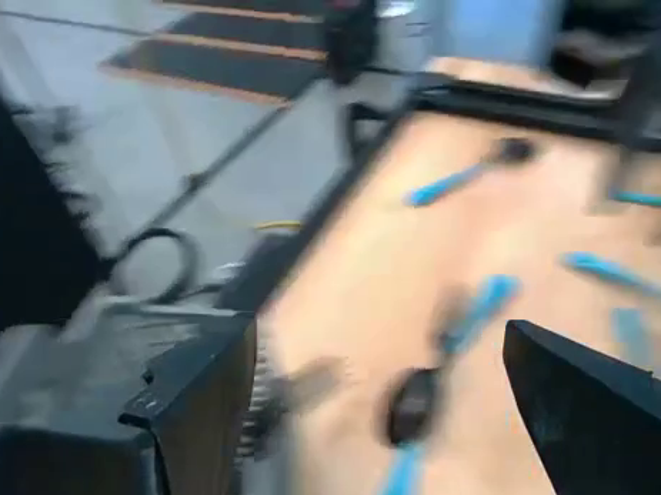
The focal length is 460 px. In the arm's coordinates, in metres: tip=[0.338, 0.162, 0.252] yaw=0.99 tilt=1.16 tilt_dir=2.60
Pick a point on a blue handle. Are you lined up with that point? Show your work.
Blue handle: at (404, 492)
Going straight down, the gripper lands: below the image
Error right in the image: about 0.008 m
Error up in the image: about 0.054 m
Image right, in the arm's axes = (cos(yaw), sin(yaw)) = (cos(0.99), sin(0.99)) = (0.549, 0.836)
Image up, in the arm's axes = (-sin(yaw), cos(yaw)) = (-0.836, 0.549)
Move = error right * image right + error up * image up = 0.008 * (0.549, 0.836) + 0.054 * (-0.836, 0.549) = (-0.041, 0.036) m
New position = tip + move = (0.338, 0.162) + (-0.041, 0.036) = (0.297, 0.198) m
Distance to move = sqrt((-0.041)^2 + 0.036^2) = 0.055 m
Lined up (within 0.02 m)? 0.055 >= 0.02, so no
